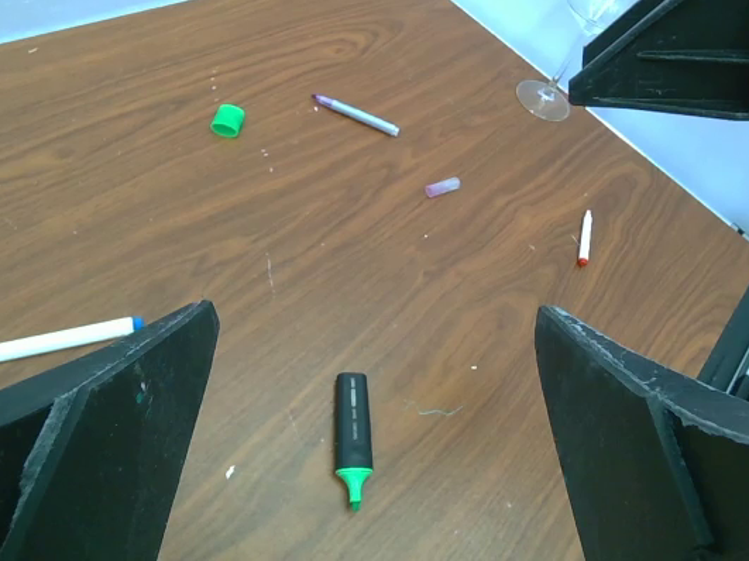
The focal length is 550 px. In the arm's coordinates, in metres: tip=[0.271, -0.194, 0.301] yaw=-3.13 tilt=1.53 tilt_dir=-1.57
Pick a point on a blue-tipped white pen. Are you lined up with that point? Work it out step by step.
Blue-tipped white pen: pixel (89, 334)
Where the gripper would land if lowered straight down: (276, 527)
Gap right in the picture ≈ -0.151 m
Gap up in the picture ≈ 0.116 m
Picture right, in the arm's axes = (cos(yaw), sin(yaw)) = (cos(-3.13), sin(-3.13)) = (-1.000, -0.012)
Picture up, in the arm's axes = (-sin(yaw), cos(yaw)) = (0.012, -1.000)
Move = gap right · picture right + gap up · picture up = -0.151 · (-1.000, -0.012) + 0.116 · (0.012, -1.000) = (0.152, -0.114) m
Goal = tip + move = (0.271, -0.194) + (0.152, -0.114) = (0.423, -0.308) m
Length of the move = √(0.152² + (-0.114)²) = 0.190 m
Lined up (within 0.02 m)? 0.190 ≥ 0.02, so no
